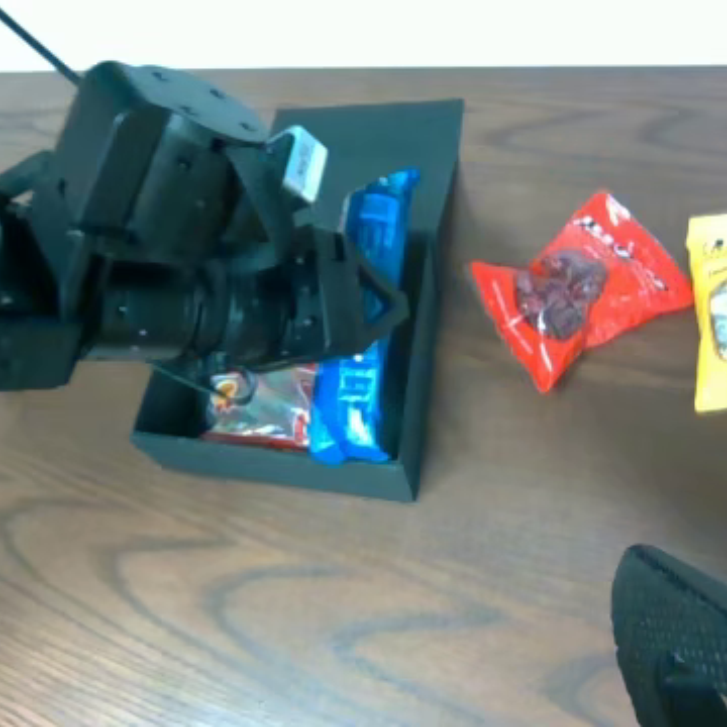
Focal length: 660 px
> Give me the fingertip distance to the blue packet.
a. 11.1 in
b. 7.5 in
a
